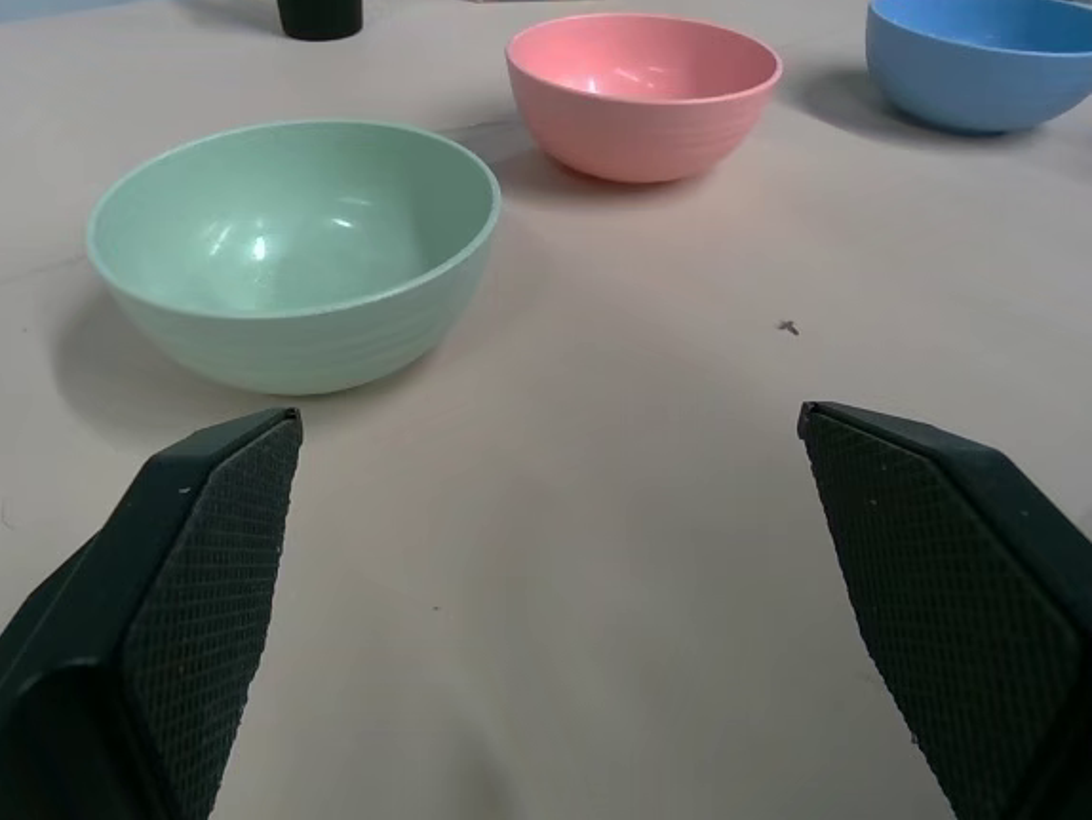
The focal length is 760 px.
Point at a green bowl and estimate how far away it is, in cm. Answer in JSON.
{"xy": [295, 248], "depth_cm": 29.5}
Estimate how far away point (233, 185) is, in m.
0.289
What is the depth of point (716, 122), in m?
0.317
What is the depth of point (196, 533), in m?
0.068
